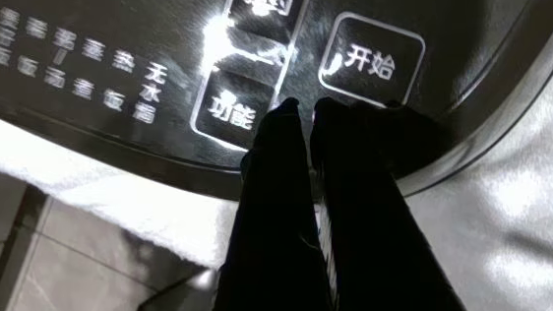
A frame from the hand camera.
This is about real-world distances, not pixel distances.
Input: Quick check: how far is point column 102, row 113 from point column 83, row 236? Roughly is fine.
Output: 115 centimeters.
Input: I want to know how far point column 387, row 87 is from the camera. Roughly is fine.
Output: 16 centimeters.
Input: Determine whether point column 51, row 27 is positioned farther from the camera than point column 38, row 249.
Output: No.
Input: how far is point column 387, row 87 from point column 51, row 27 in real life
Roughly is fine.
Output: 10 centimeters.
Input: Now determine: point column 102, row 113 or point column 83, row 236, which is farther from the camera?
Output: Point column 83, row 236.
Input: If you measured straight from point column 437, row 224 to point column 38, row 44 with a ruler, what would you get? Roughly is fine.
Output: 21 centimeters.
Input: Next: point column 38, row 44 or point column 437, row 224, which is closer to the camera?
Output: Point column 38, row 44.
